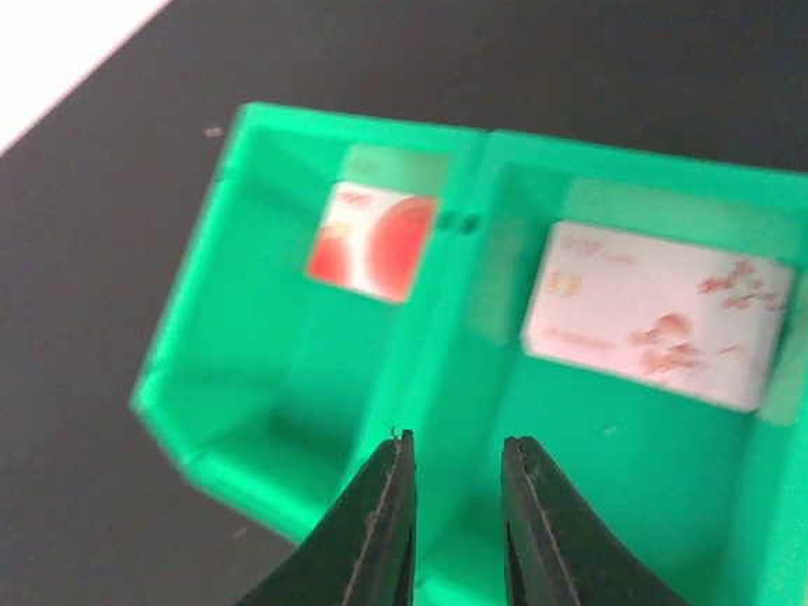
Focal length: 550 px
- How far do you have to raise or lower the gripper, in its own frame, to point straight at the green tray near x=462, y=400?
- 5.9 centimetres down
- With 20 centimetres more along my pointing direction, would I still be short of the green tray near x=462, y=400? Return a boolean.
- false
